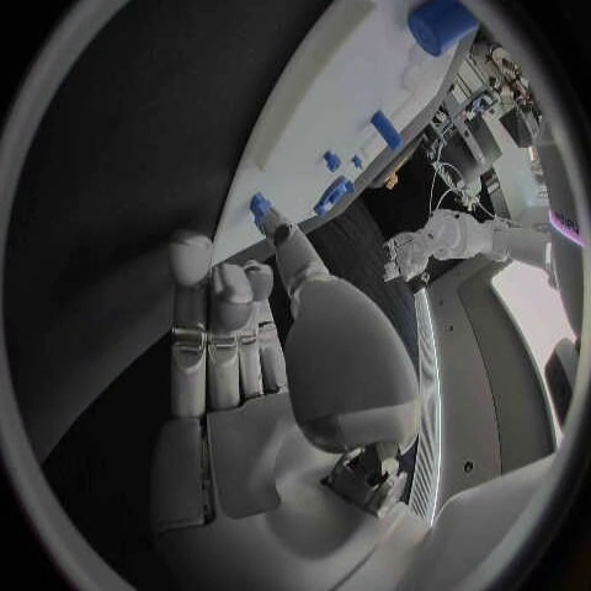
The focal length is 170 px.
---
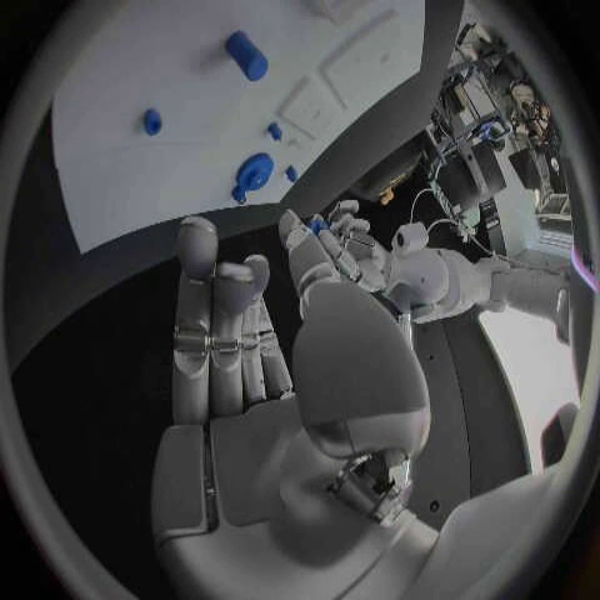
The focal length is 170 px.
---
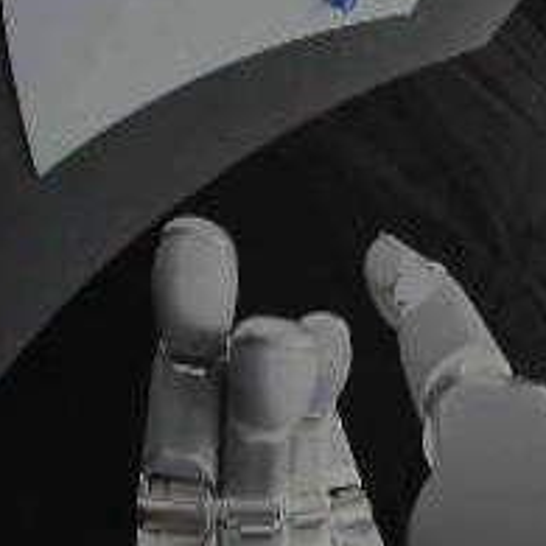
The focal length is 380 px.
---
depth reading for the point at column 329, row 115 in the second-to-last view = 7.5 inches
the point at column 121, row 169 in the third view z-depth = 10.9 inches
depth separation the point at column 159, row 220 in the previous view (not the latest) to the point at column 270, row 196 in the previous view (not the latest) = 6.5 inches
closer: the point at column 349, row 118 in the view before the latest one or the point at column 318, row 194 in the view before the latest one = The point at column 349, row 118 in the view before the latest one
